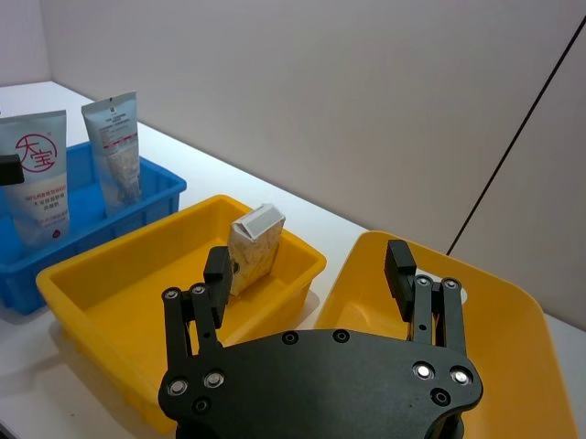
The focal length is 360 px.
**nearer the camera? the pale blue tube @ (38, 174) or the white tube @ (115, 151)**
pale blue tube

**how far is the surface at (81, 75) from the surface at (197, 100) in real life
Report lengths in m. Just the number.**
0.34

**How far does the pale blue tube @ (38, 174) sit from the white tube @ (115, 151) in m? Just the number.**
0.09

